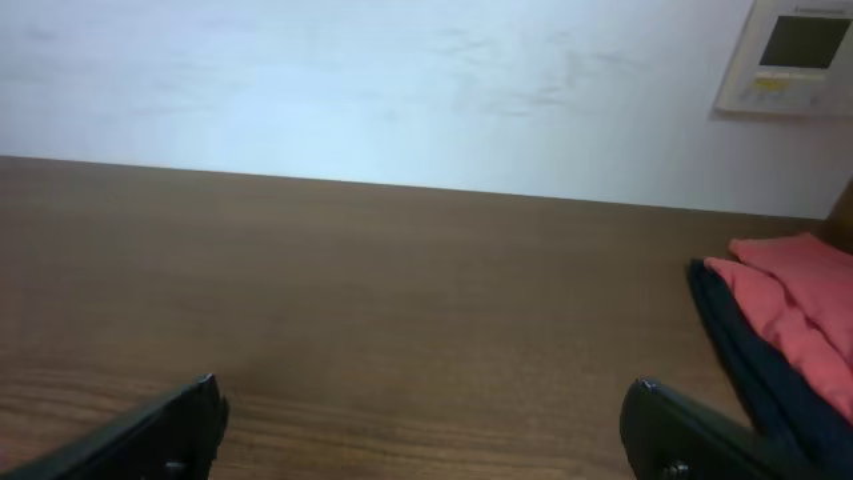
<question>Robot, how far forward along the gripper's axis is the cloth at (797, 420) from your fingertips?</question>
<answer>137 millimeters</answer>
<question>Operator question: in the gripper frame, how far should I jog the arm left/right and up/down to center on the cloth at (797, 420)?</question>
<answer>245 millimeters right, 154 millimeters down</answer>
